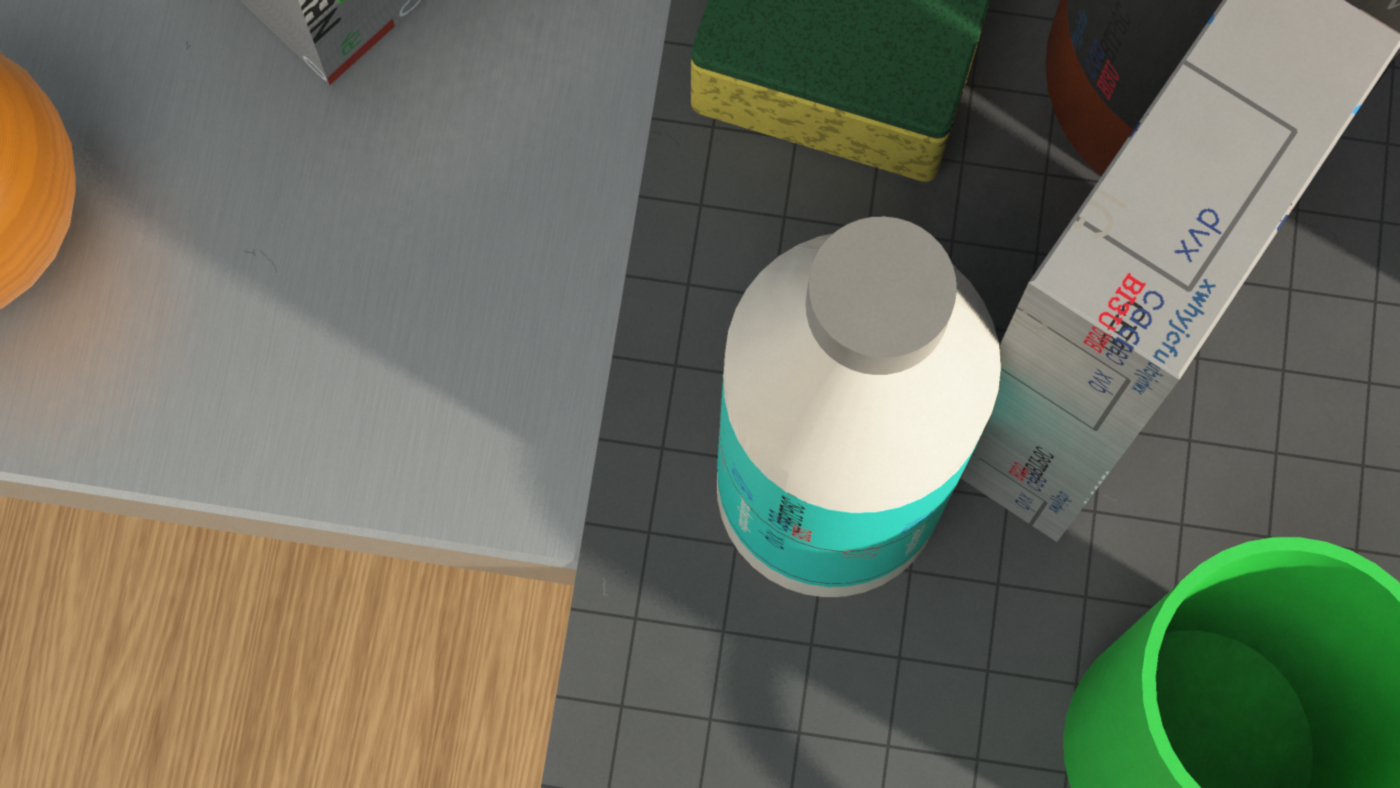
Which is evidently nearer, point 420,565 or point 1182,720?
point 1182,720

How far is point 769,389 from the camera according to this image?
51.5 cm

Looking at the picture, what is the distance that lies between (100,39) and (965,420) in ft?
1.001

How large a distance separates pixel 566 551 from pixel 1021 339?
17.1 centimetres

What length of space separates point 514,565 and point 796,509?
12.9 cm

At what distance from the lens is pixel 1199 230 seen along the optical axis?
495 millimetres

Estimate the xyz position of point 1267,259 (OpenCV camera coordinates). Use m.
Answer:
(0.161, -0.038, 0.669)

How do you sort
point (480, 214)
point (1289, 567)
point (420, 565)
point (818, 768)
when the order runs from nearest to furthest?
point (1289, 567), point (818, 768), point (480, 214), point (420, 565)

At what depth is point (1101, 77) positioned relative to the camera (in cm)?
63.0

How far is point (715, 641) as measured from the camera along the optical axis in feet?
2.096

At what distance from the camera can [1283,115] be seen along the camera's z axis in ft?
1.648

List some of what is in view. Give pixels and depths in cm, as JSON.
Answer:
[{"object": "box", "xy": [1168, 244], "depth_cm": 49.5}]

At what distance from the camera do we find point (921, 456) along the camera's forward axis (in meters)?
0.517

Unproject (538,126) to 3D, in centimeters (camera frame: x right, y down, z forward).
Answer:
(-4.6, -7.7, 67.9)

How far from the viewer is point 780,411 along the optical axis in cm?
51.4

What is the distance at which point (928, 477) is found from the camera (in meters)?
0.523

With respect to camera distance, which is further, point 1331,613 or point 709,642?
point 709,642

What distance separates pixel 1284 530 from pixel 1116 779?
112 millimetres
